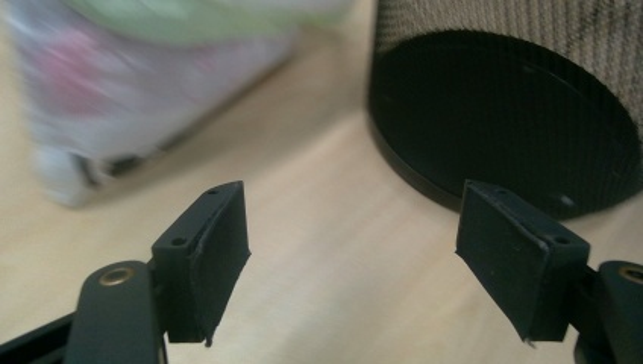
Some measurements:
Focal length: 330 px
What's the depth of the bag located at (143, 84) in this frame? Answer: Relative to the camera, the bag located at (143, 84) sits at a depth of 18.7 cm.
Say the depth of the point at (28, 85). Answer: In this image, the depth of the point at (28, 85) is roughly 16.7 cm.
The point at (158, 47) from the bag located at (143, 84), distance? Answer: Straight-line distance, the point at (158, 47) to the bag located at (143, 84): 2.3 cm.
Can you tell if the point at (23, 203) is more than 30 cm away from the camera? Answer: nope
